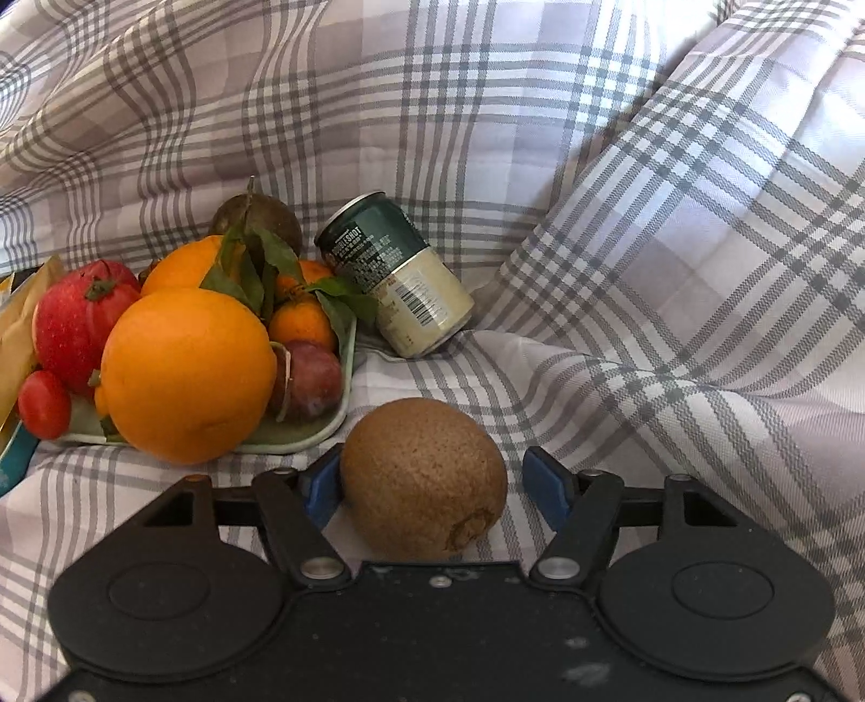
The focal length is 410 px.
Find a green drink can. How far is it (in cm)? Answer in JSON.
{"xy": [371, 242], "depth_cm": 20.8}
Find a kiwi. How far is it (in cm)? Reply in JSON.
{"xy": [425, 476], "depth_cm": 11.2}
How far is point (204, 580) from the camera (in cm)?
4.7
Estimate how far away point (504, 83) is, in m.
0.167
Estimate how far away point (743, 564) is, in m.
0.047
